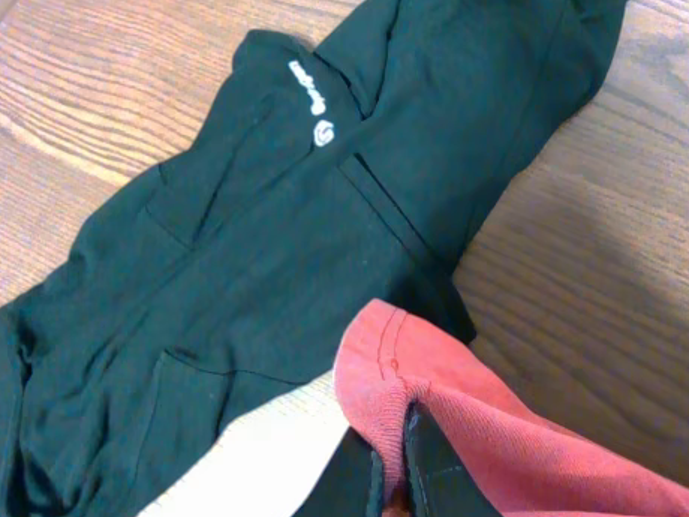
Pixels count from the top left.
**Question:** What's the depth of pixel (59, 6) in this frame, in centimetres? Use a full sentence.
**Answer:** Pixel (59, 6) is at a depth of 44.5 cm.

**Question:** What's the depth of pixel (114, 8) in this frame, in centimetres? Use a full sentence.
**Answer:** Pixel (114, 8) is at a depth of 43.4 cm.

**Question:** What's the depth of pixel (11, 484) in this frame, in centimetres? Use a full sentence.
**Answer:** Pixel (11, 484) is at a depth of 33.1 cm.

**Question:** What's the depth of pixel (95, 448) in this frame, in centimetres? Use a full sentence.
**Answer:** Pixel (95, 448) is at a depth of 32.9 cm.

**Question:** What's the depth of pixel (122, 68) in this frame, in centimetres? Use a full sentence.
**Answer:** Pixel (122, 68) is at a depth of 41.6 cm.

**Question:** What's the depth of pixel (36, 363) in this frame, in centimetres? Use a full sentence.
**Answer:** Pixel (36, 363) is at a depth of 35.3 cm.

